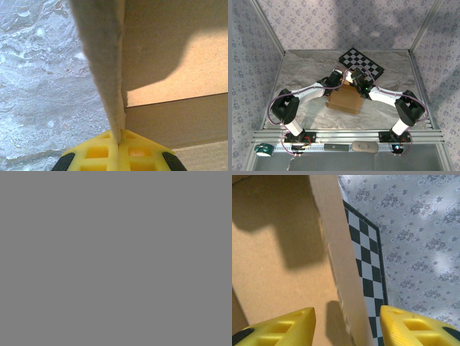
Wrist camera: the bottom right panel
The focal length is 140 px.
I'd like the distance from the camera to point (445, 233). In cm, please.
38.0 cm
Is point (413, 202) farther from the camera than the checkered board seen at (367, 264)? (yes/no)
yes
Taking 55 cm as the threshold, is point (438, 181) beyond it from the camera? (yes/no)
no
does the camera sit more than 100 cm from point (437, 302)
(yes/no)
no
